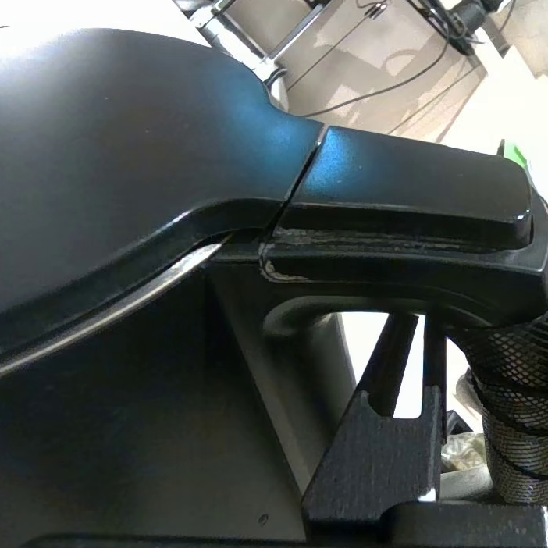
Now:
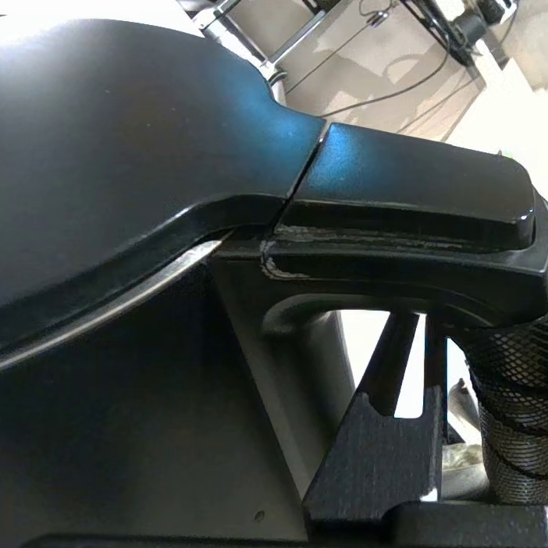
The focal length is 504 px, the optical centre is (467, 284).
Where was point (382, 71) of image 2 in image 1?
[382, 64]
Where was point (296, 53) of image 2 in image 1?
[295, 48]
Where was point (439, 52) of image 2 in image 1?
[439, 42]
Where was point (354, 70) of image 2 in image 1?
[353, 64]
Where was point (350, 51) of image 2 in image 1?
[349, 44]
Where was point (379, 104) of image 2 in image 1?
[381, 96]
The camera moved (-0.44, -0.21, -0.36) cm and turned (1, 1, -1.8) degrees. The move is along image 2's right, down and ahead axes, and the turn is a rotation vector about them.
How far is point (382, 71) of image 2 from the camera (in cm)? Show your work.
Same point in image 1: (382, 64)
Lens distortion: small
Without the rotation = (382, 64) rotated by (-1, -1, 1.8) degrees = (380, 71)
Disparity in x = 380 - 382 = -2 px, too small to triangulate
Depth ≈ 153.1 cm
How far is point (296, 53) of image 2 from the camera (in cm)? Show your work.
Same point in image 1: (295, 48)
Lens distortion: small
Without the rotation = (295, 48) rotated by (-1, -1, 1.8) degrees = (294, 52)
Disparity in x = 294 - 296 = -2 px, too small to triangulate
Depth ≈ 131.5 cm
